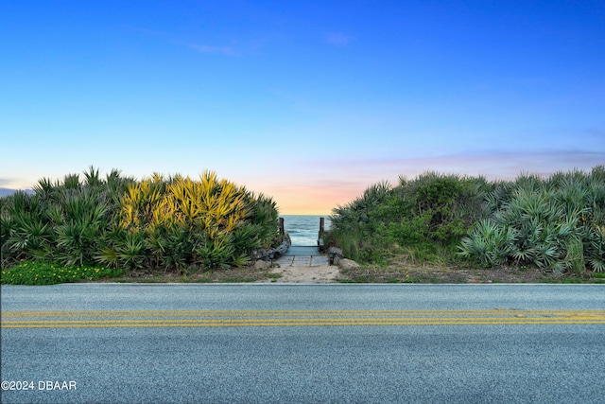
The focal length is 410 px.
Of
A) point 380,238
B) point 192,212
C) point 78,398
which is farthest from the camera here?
point 380,238

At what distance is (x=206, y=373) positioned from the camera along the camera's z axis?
4770mm

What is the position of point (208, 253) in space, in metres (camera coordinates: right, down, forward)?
(-2.62, 1.42, 11.51)

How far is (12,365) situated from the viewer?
5023 millimetres

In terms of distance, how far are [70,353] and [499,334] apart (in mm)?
6034

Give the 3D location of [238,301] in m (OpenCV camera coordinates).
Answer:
(-1.28, 1.99, 8.26)

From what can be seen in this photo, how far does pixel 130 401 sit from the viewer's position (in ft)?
13.7

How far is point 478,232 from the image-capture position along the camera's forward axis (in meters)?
13.4

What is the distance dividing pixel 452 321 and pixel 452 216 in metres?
8.65

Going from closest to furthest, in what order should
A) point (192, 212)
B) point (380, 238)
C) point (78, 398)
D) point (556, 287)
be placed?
point (78, 398), point (556, 287), point (192, 212), point (380, 238)

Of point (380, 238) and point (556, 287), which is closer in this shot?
point (556, 287)

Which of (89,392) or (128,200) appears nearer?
(89,392)

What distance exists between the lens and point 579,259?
11945mm

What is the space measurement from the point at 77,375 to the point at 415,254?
10.9 metres

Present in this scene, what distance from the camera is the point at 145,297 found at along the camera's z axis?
8680mm

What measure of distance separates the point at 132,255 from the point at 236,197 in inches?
144

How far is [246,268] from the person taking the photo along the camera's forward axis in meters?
12.0

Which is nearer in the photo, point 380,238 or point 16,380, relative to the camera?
point 16,380

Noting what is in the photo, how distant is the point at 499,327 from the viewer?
256 inches

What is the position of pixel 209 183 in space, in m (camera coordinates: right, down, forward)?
(-2.88, -0.58, 12.75)

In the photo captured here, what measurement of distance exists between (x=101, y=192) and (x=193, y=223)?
3762 mm

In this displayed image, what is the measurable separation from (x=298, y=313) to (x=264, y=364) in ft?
7.60

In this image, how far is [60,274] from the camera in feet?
35.0
